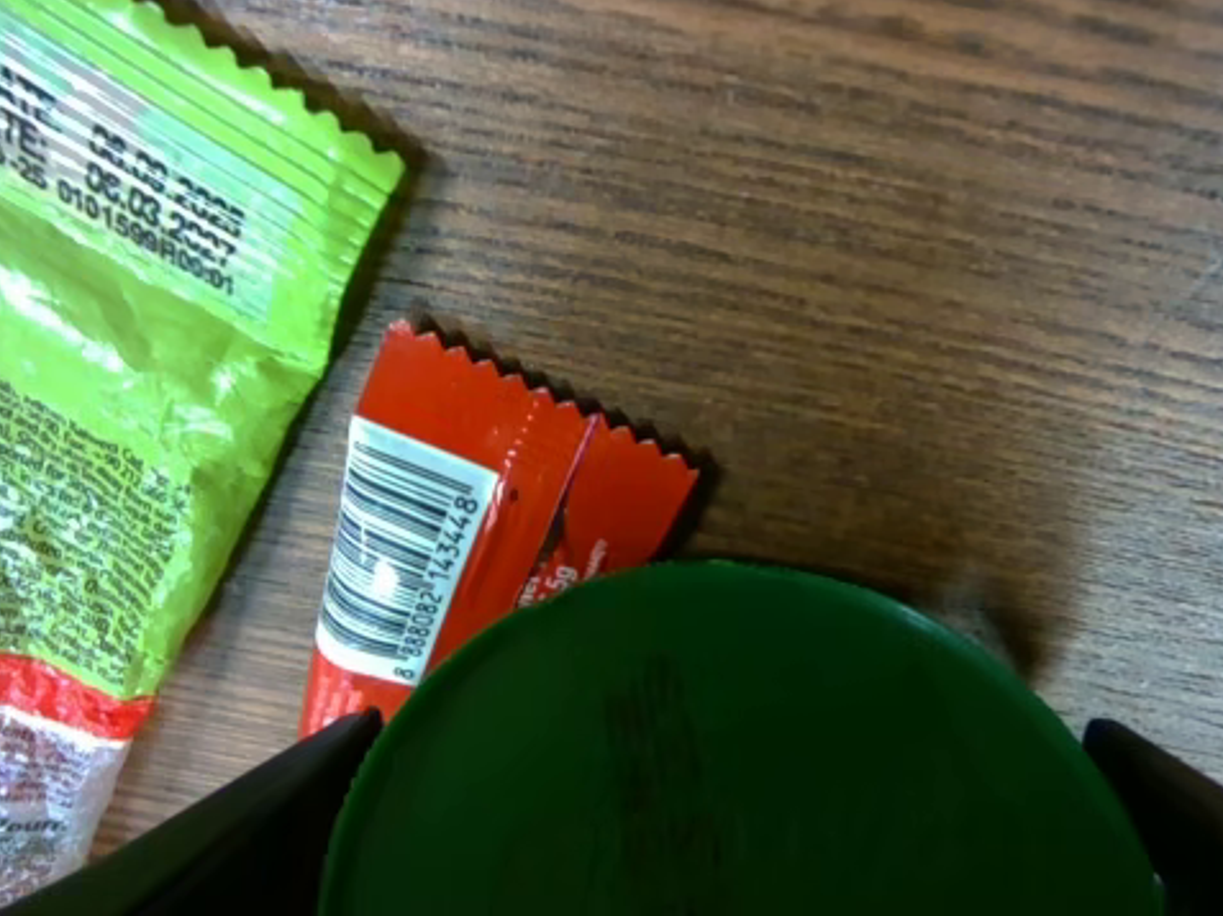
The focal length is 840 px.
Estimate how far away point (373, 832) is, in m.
0.067
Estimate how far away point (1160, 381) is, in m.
0.079
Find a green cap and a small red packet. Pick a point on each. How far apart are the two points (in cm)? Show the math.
Green cap: at (719, 740), depth ~ 7.4 cm
Small red packet: at (514, 496), depth ~ 8.7 cm
Gap in the image plane ~ 3.0 cm
Depth gap = 8.7 - 7.4 = 1.3 cm
Total distance = sqrt(gap in the image plane**2 + depth gap**2) = sqrt(3.0**2 + 1.3**2) = 3.3 cm
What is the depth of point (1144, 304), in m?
0.076
